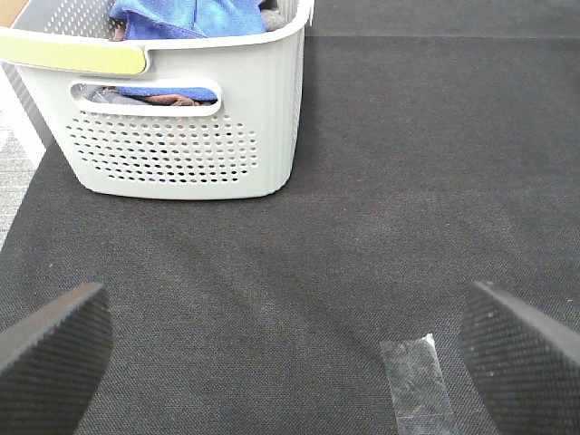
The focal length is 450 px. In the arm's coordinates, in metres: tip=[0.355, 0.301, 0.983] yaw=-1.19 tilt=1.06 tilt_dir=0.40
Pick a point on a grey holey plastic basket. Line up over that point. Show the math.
Grey holey plastic basket: pixel (182, 149)
Spot straight below the gripper: below the image
Gap right in the image ≈ -0.096 m
Gap up in the image ≈ 0.241 m
Image right, in the arm's axes = (cos(yaw), sin(yaw)) = (cos(-1.19), sin(-1.19)) = (0.372, -0.928)
Image up, in the arm's axes = (-sin(yaw), cos(yaw)) = (0.928, 0.372)
Move = gap right * image right + gap up * image up = -0.096 * (0.372, -0.928) + 0.241 * (0.928, 0.372) = (0.188, 0.179) m
Goal = tip + move = (0.355, 0.301) + (0.188, 0.179) = (0.543, 0.480) m
Distance to move = sqrt(0.188^2 + 0.179^2) = 0.260 m
Lined up already (within 0.02 m)? 0.260 >= 0.02, so no
